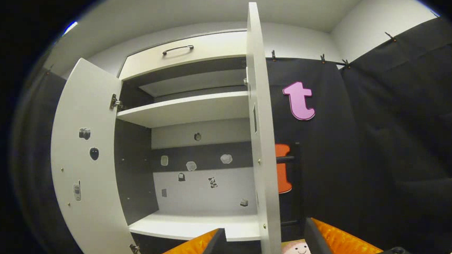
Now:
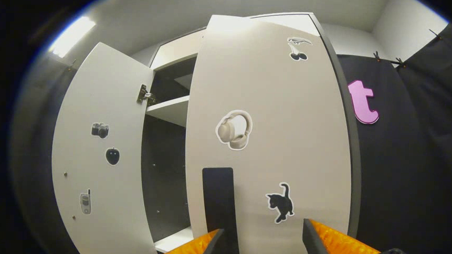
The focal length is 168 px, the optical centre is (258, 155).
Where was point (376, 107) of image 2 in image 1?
[313, 105]
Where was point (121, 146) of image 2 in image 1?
[99, 145]
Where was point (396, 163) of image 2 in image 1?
[330, 154]
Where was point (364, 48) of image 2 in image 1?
[317, 48]
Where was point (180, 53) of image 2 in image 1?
[146, 66]
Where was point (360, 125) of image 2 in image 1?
[296, 121]
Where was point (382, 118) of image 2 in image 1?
[318, 115]
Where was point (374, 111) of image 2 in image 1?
[310, 109]
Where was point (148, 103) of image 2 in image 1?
[118, 109]
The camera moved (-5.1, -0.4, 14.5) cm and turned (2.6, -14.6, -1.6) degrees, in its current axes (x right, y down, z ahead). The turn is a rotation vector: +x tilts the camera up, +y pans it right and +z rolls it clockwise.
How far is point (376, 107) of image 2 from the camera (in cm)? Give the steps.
Same point in image 1: (313, 105)
Lens distortion: too large to triangulate
Depth ≈ 67.5 cm
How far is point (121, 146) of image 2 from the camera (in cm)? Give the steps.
Same point in image 1: (99, 145)
Lens distortion: too large to triangulate
Depth ≈ 28.4 cm
